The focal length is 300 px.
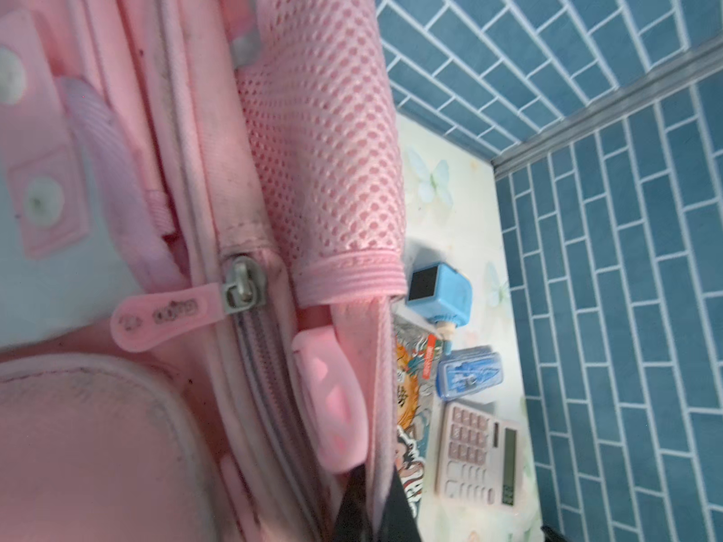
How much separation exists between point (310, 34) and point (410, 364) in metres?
0.359

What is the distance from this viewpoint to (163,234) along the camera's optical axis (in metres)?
0.107

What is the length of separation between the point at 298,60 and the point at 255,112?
22 millimetres

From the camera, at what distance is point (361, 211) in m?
0.081

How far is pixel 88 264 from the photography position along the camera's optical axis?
110 millimetres

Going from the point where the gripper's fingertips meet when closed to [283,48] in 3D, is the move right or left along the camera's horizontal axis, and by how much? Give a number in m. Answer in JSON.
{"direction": "left", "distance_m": 0.026}

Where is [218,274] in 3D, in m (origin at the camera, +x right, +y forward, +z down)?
(-0.042, 0.092, 0.001)

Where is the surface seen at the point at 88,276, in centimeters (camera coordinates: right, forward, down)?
(-9.6, 11.0, 0.2)

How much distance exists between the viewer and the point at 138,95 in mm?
112

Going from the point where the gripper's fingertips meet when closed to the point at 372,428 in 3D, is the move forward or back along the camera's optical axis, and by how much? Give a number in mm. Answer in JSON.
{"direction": "back", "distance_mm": 23}

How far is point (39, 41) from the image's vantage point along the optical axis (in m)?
0.115

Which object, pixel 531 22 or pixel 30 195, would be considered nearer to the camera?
pixel 30 195

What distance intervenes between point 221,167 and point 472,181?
57.2cm

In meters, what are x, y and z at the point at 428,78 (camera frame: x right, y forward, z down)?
(0.103, 0.479, -0.271)

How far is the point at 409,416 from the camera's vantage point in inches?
14.58

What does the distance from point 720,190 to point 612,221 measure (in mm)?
127

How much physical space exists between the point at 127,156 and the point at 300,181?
0.208ft

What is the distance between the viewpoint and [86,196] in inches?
4.32

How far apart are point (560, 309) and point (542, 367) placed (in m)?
0.118

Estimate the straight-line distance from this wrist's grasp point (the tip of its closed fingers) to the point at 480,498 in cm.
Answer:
42.1

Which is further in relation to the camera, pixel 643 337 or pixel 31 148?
pixel 643 337

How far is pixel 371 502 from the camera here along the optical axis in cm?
6.5

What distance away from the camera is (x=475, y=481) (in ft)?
1.304

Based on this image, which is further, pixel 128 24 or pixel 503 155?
pixel 503 155

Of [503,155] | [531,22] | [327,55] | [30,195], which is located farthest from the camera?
[503,155]

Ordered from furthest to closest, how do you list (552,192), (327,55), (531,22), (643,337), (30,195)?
1. (552,192)
2. (643,337)
3. (531,22)
4. (30,195)
5. (327,55)

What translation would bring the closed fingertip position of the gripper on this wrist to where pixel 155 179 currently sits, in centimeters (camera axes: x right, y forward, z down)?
(-7.2, 1.7, -8.6)
